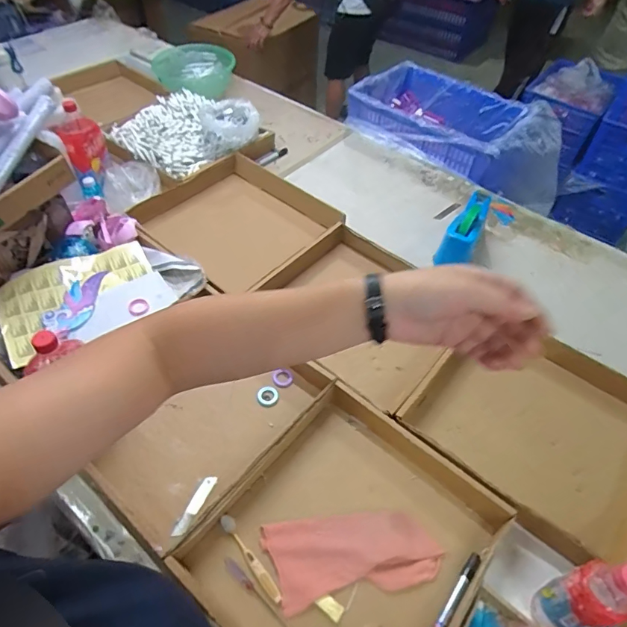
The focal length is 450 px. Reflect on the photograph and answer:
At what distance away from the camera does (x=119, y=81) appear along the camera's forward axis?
153.8cm

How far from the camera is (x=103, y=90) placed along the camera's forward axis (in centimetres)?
154.8

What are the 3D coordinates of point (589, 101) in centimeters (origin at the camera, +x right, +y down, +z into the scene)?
(128.9, -98.9, 209.4)

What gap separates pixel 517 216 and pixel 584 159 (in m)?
1.223

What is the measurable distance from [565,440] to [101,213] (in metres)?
1.055

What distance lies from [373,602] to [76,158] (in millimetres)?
1122

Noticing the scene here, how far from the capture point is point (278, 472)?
0.742 metres

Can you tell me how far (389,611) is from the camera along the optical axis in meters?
0.610

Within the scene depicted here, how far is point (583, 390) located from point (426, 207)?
1.983 ft

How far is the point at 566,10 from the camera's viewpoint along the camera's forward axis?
2.141m

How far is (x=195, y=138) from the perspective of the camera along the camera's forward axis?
48.33 inches

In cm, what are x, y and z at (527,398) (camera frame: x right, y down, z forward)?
(40.3, 15.9, 84.4)

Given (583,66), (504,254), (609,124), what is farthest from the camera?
(583,66)

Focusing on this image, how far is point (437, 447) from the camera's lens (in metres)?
0.721

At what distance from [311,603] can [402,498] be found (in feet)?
0.660

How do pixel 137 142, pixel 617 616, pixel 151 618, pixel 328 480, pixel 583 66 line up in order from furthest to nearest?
pixel 583 66
pixel 137 142
pixel 328 480
pixel 617 616
pixel 151 618

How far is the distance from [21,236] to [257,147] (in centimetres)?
67.4

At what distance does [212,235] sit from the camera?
1.160 metres

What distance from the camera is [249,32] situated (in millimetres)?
2122

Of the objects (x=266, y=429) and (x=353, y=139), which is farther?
(x=353, y=139)

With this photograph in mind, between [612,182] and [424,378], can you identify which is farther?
[612,182]

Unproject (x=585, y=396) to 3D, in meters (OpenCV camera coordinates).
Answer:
(0.514, 0.157, 0.847)

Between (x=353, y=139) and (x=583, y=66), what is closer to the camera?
(x=353, y=139)
